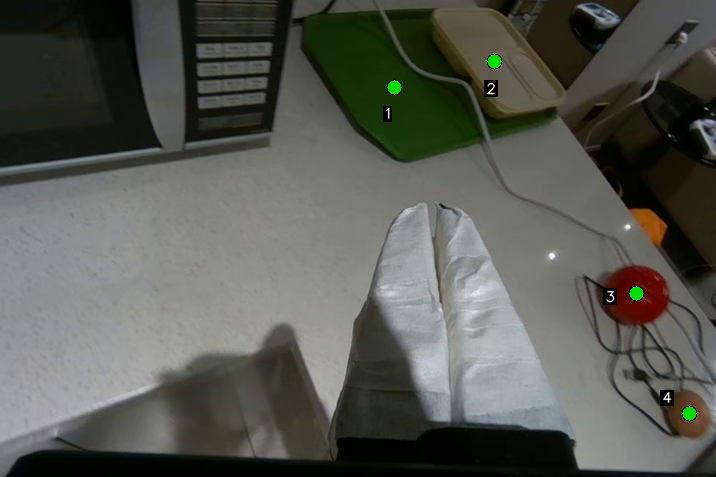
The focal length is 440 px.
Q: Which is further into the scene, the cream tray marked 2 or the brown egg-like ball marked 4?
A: cream tray
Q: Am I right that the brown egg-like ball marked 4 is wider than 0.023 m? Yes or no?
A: Yes
